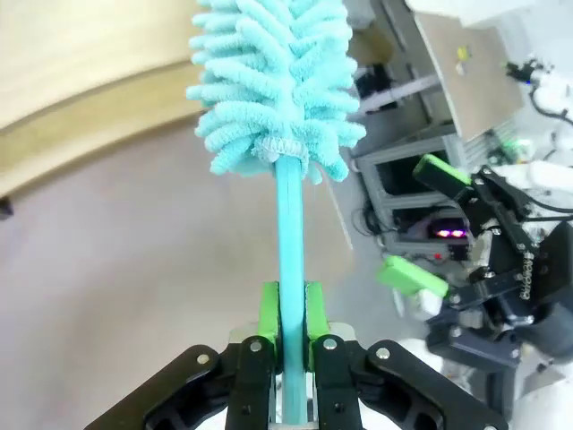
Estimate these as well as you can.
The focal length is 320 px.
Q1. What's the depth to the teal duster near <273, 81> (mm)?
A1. About 117 millimeters from the camera.

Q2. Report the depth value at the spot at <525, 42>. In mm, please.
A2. Its depth is about 2036 millimeters.

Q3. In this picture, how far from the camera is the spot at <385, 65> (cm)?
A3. It's roughly 216 centimeters from the lens.

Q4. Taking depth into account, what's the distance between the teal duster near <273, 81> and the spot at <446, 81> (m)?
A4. Roughly 1.39 meters.

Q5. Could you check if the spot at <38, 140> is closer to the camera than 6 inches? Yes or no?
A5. No

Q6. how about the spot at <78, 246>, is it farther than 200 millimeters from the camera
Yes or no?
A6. Yes

